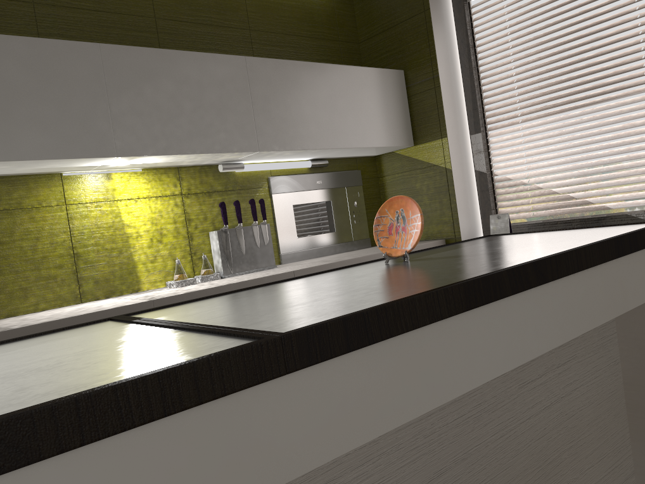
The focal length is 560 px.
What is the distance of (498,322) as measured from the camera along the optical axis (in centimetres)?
108

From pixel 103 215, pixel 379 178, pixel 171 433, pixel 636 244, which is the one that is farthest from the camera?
pixel 379 178

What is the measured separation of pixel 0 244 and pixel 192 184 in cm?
86

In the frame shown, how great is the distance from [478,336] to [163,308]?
2.38ft

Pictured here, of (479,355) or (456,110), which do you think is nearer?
(479,355)

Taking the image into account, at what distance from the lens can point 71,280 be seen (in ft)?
7.58

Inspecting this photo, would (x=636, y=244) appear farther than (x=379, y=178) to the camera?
No

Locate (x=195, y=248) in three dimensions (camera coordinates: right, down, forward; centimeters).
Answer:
(-60, 3, 267)

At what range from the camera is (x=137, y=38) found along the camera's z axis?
256cm

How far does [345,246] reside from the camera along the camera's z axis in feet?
10.7

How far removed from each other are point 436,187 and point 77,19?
76.6 inches

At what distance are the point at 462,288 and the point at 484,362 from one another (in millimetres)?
153

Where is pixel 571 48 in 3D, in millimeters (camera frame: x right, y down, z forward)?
(1179, -915, 2657)

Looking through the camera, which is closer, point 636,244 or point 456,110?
point 636,244

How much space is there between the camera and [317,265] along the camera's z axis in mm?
2539

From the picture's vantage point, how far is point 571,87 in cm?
268

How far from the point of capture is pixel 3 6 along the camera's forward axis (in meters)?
2.22

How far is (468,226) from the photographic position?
122 inches

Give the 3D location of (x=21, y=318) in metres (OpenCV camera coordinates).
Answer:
(-1.11, 0.28, 2.07)

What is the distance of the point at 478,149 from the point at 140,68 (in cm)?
181

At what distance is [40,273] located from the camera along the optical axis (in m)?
2.24

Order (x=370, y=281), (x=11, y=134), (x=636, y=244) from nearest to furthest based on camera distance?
(x=370, y=281) < (x=636, y=244) < (x=11, y=134)

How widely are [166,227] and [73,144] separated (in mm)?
650
